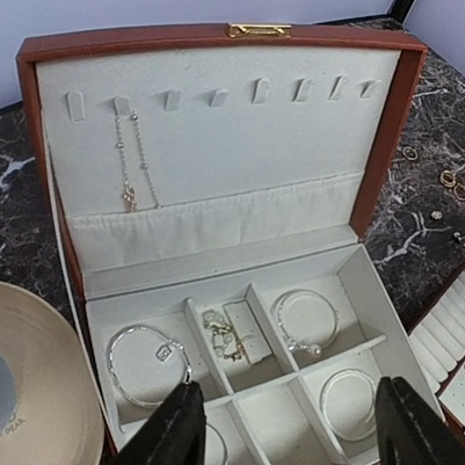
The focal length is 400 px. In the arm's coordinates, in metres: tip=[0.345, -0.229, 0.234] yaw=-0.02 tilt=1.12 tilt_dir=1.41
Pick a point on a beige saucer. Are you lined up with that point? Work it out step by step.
Beige saucer: at (56, 427)
Going straight down, the gripper lands at: (212, 438)
Error right in the image ≈ -0.118 m
Error up in the image ≈ -0.010 m (as if seen from straight overhead; perspective puts the point's pixel above the landing spot)
Image right, in the arm's axes = (cos(yaw), sin(yaw)) = (cos(-0.02), sin(-0.02)) = (1.000, -0.020)
Image up, in the arm's axes = (-sin(yaw), cos(yaw)) = (0.020, 1.000)
Move = error right · image right + error up · image up = -0.118 · (1.000, -0.020) + (-0.010) · (0.020, 1.000) = (-0.118, -0.008) m
New position = tip + move = (0.345, -0.229) + (-0.118, -0.008) = (0.227, -0.237) m
Length of the move = √((-0.118)² + (-0.008)²) = 0.118 m
Lined up (within 0.02 m)? 0.118 ≥ 0.02, so no
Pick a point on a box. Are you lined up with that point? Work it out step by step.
Box: at (244, 139)
Going straight down, the gripper lands at: (212, 438)
Error right in the image ≈ -0.008 m (as if seen from straight overhead; perspective puts the point's pixel right of the landing spot)
Error up in the image ≈ 0.160 m
Image right, in the arm's axes = (cos(yaw), sin(yaw)) = (cos(-0.02), sin(-0.02)) = (1.000, -0.020)
Image up, in the arm's axes = (-sin(yaw), cos(yaw)) = (0.020, 1.000)
Move = error right · image right + error up · image up = -0.008 · (1.000, -0.020) + 0.160 · (0.020, 1.000) = (-0.005, 0.160) m
New position = tip + move = (0.345, -0.229) + (-0.005, 0.160) = (0.340, -0.069) m
Length of the move = √((-0.005)² + 0.160²) = 0.160 m
Lined up (within 0.02 m)? 0.160 ≥ 0.02, so no
